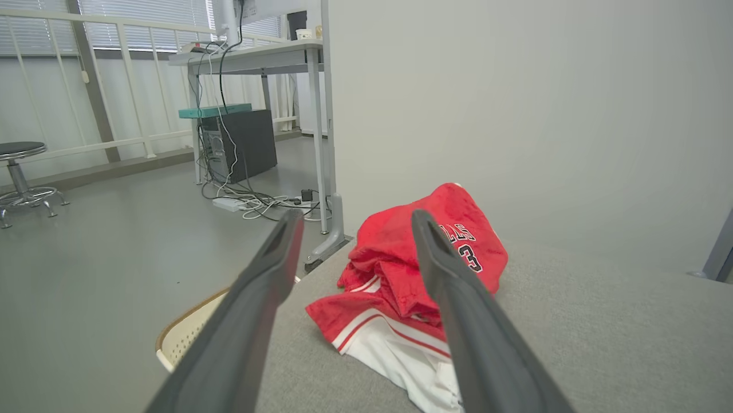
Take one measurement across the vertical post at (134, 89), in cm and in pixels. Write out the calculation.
Real span ≈ 104.2 cm
Endpoints: (118, 23), (151, 158)
Apparent span = √((151 − 118)² + (158 − 23)²) = 139 px
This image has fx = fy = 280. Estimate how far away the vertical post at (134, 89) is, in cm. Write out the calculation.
Distance from the camera = focal length × real span ÷ apparent span = 280 × 104.2 ÷ 139 = 209.9 cm
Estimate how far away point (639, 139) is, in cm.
55.0
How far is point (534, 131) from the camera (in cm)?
64.9
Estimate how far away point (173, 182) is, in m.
2.07
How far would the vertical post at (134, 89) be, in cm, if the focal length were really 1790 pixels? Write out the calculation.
Distance from the camera = focal length × real span ÷ apparent span = 1790 × 104.2 ÷ 139 = 1341.9 cm
